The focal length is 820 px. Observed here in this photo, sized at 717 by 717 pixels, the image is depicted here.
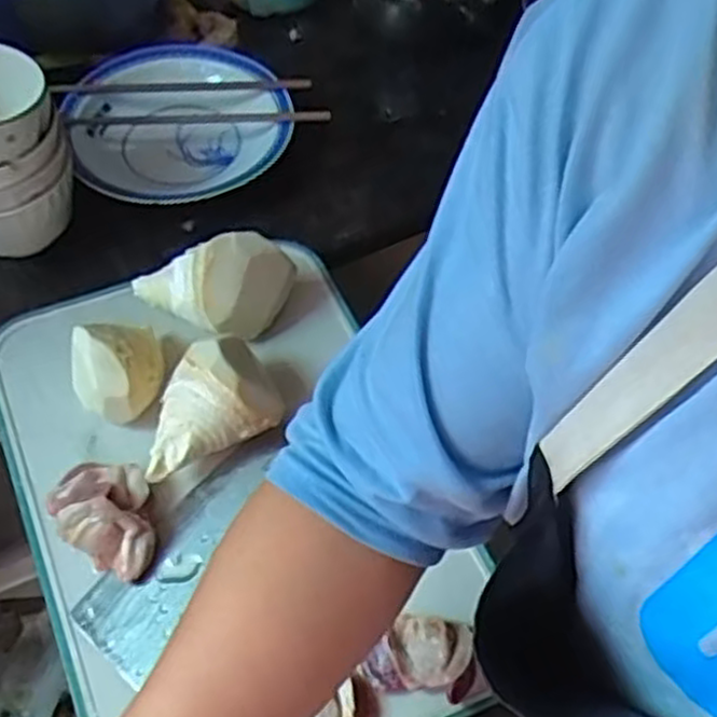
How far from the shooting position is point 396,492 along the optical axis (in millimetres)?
326

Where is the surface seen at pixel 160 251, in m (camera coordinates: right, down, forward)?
(-0.174, -0.091, 0.734)

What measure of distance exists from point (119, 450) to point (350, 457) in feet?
1.021

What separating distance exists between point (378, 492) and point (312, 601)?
0.054 m

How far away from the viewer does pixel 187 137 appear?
0.768 meters

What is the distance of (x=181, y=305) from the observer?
616 millimetres

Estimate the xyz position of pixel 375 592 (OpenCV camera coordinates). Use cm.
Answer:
(0.7, 10.1, 34.2)

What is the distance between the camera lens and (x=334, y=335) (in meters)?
0.662

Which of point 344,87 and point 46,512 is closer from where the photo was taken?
point 46,512

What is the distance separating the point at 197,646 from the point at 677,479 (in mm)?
190

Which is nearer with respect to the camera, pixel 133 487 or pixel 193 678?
pixel 193 678

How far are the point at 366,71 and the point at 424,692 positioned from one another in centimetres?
59.1

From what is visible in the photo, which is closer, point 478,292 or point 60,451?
point 478,292

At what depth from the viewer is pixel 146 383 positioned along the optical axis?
1.861ft

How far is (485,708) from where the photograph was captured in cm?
47.0

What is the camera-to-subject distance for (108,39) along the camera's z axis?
0.874m

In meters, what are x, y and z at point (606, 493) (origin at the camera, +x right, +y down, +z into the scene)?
(0.082, 0.045, 0.269)

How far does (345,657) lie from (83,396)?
1.027 feet

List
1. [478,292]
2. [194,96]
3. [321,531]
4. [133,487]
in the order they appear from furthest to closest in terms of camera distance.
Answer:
[194,96]
[133,487]
[321,531]
[478,292]

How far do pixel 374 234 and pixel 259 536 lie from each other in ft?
1.436

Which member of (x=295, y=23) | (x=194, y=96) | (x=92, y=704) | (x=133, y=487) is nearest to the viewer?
(x=92, y=704)

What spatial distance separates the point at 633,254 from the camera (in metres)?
0.238

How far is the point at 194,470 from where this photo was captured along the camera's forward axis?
560mm
